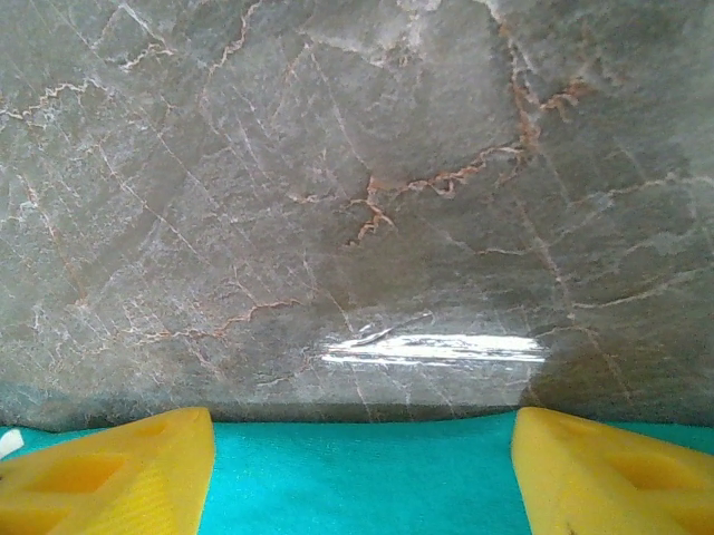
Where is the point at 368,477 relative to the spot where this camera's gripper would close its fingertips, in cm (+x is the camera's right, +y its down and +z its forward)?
(0.1, 1.7, 1.2)

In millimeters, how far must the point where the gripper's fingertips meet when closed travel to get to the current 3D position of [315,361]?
23

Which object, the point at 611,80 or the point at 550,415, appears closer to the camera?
the point at 611,80

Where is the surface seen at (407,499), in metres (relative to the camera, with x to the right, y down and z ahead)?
(0.011, 0.055, 0.100)

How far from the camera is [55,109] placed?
0.361ft

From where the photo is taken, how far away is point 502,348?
3.46 inches

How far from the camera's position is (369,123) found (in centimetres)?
8.0

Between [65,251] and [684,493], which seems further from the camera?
[65,251]

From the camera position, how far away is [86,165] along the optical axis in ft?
0.373

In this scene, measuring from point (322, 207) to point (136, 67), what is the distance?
52 mm

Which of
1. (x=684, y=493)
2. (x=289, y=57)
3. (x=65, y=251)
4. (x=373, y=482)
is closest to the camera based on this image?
(x=684, y=493)

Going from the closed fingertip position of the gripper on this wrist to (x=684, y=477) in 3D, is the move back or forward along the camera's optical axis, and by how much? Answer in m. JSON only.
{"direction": "back", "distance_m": 0.028}

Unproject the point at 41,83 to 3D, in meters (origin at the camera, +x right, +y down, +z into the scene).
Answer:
(-0.080, -0.045, 0.108)

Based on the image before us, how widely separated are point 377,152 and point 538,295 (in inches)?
1.58

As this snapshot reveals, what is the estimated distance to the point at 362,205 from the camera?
0.087 m

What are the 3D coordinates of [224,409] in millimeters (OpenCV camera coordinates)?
(-42, 45, 133)

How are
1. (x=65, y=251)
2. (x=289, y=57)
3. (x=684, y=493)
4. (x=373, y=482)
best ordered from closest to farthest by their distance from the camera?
(x=684, y=493) < (x=289, y=57) < (x=373, y=482) < (x=65, y=251)

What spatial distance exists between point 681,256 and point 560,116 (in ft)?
0.098

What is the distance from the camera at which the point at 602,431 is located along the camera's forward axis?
77 millimetres

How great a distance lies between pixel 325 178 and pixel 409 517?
7.8 centimetres

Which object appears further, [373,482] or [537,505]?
[373,482]

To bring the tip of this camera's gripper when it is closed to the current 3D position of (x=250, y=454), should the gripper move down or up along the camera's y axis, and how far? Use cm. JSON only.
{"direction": "down", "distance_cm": 1.9}

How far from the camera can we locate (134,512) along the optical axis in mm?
63

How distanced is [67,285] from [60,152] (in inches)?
1.83

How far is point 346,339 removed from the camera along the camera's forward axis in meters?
0.103

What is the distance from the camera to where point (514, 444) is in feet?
0.305

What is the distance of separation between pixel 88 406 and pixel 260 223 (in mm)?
125
